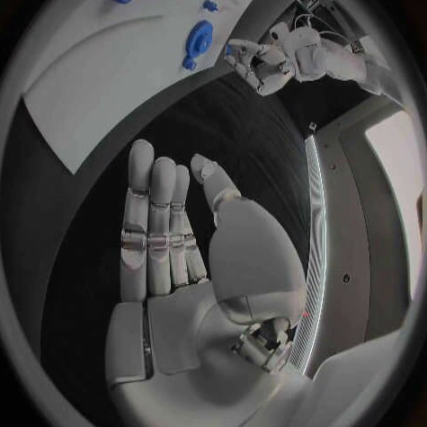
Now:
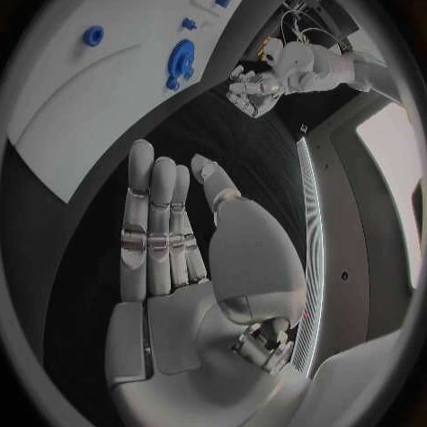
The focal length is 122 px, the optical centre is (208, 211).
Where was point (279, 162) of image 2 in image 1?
[286, 158]
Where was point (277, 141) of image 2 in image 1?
[285, 137]
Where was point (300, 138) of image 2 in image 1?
[309, 136]
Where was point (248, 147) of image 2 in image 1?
[257, 140]
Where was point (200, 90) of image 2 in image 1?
[214, 74]
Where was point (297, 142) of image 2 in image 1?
[305, 140]
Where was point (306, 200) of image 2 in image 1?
[312, 198]
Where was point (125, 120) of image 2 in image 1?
[140, 92]
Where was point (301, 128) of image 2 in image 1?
[310, 125]
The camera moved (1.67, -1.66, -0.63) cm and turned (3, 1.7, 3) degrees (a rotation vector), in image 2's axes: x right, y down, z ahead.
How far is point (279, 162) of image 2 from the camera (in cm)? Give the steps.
Same point in image 1: (286, 158)
Lens distortion: too large to triangulate
Depth by eye ≈ 136.7 cm
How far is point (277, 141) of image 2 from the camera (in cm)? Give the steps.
Same point in image 1: (285, 137)
Lens distortion: too large to triangulate
Depth by eye ≈ 150.6 cm
